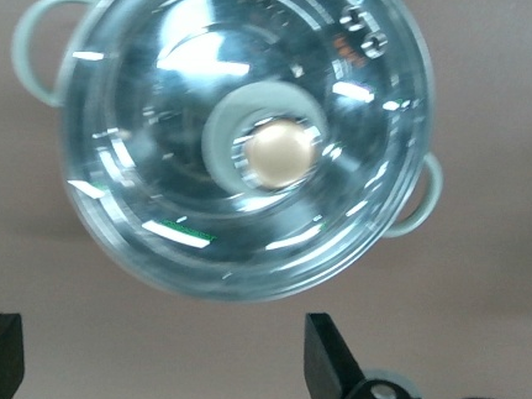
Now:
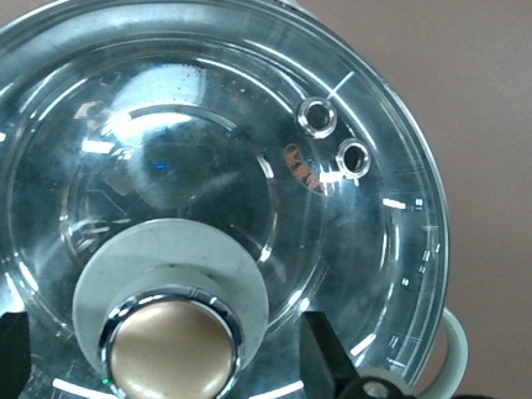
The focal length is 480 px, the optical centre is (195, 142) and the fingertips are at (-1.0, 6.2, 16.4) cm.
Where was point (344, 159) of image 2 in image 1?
[369, 45]
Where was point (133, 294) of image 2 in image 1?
[248, 125]
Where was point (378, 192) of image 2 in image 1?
[388, 67]
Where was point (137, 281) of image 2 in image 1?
[248, 118]
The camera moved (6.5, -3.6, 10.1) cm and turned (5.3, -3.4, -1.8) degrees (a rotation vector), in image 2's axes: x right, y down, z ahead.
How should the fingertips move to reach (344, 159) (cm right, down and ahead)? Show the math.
In image 1: (369, 45)
Lens distortion: small
Corrected for the turn = (369, 45) rotated by (-5.3, 3.4, 1.8) degrees = (402, 95)
Parallax in y = 95 - 159 = -64 px
Pixels from centre = 95 - 142 = -47 px
Depth = (focal length * move down - pixels from centre * move ahead) / parallax = (480 * (-3.6) - (-47) * 10.1) / (-64) = (-1728 - (-474.7)) / (-64) = -1253.3 / (-64) = 19.6 cm
Right of the camera = (x - centre x) * depth / focal length = (344 - 195) * 19.6 / 480 = 6.1 cm
Down from the camera = (y - centre y) * depth / focal length = (159 - 142) * 19.6 / 480 = 0.7 cm
Offset = (right, down, depth) - fingertips = (6.1, 0.7, 19.6) - (-1.0, 6.2, 16.4) = (7.1, -5.5, 3.2) cm
Between the fingers? no
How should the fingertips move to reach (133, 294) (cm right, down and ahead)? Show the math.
In image 1: (248, 125)
Lens distortion: small
Corrected for the turn = (248, 125) rotated by (-5.3, 3.4, 1.8) degrees = (277, 172)
Parallax in x = 277 - 133 = 144 px
Pixels from centre = 277 - 195 = 82 px
Depth = (focal length * move right - pixels from centre * move ahead) / parallax = (480 * 6.5 - 82 * 10.1) / 144 = (3120 - 828.2) / 144 = 2291.8 / 144 = 15.9 cm
Right of the camera = (x - centre x) * depth / focal length = (133 - 195) * 15.9 / 480 = -2.1 cm
Down from the camera = (y - centre y) * depth / focal length = (294 - 142) * 15.9 / 480 = 5.0 cm
Offset = (right, down, depth) - fingertips = (-2.1, 5.0, 15.9) - (-1.0, 6.2, 16.4) = (-1.1, -1.2, -0.5) cm
Between the fingers? maybe
